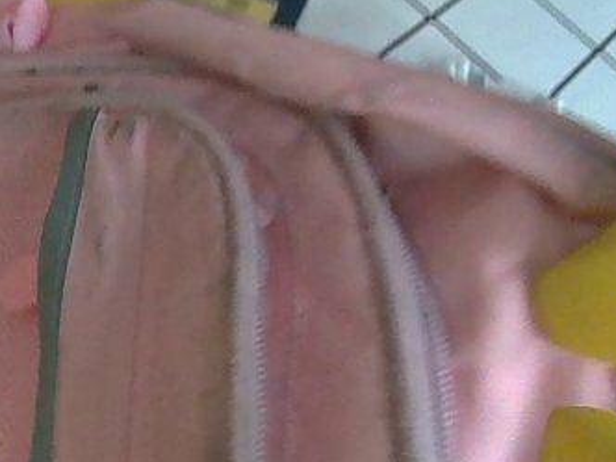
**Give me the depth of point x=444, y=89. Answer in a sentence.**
The distance between the lens and point x=444, y=89 is 16.4 cm.

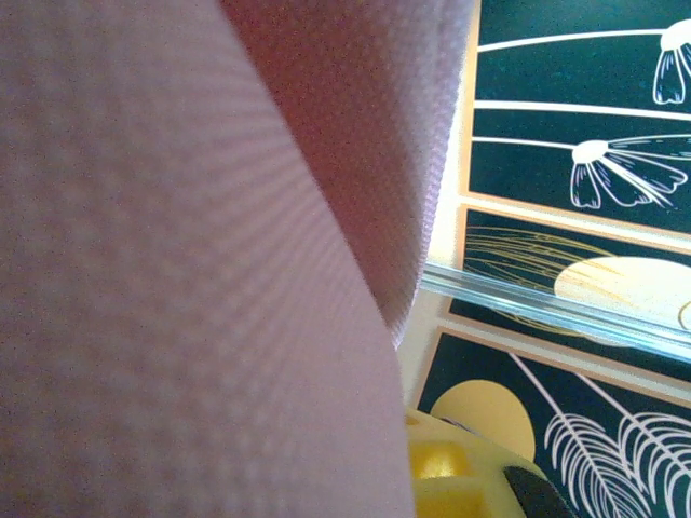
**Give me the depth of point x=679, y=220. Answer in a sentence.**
The distance between the lens and point x=679, y=220 is 52.6 cm.

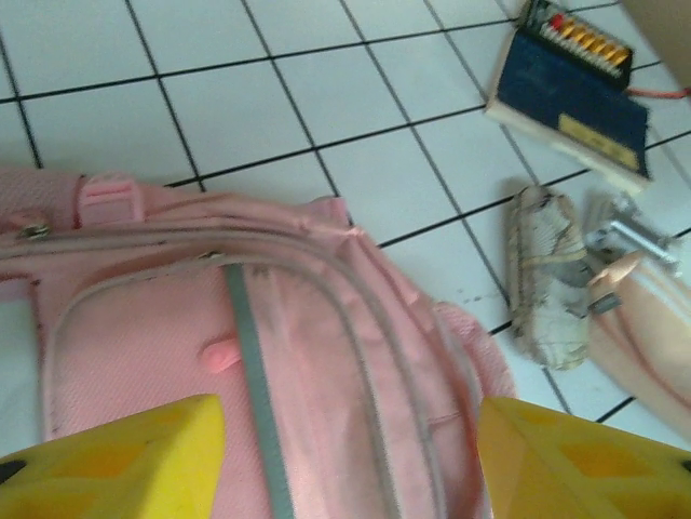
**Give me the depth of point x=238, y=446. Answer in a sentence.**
The distance between the lens and point x=238, y=446 is 20.7 cm.

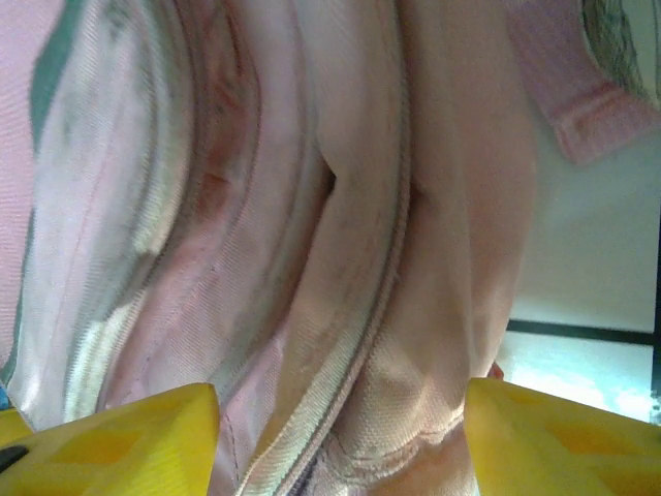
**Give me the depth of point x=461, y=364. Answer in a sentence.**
The distance between the lens and point x=461, y=364 is 9.1 cm.

